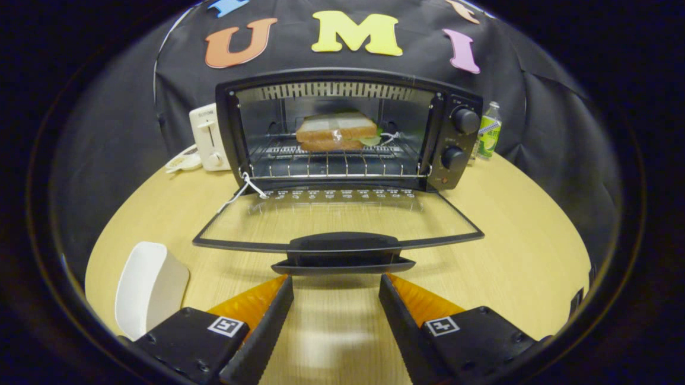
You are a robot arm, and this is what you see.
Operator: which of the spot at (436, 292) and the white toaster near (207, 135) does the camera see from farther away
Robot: The white toaster near (207, 135)
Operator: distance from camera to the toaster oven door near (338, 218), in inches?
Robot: About 9 in
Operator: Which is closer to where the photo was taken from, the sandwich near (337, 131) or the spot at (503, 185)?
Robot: The sandwich near (337, 131)
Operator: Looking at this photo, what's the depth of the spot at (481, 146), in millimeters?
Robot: About 406 mm
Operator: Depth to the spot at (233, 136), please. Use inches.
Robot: About 8 in
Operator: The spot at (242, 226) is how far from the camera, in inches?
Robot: About 8 in
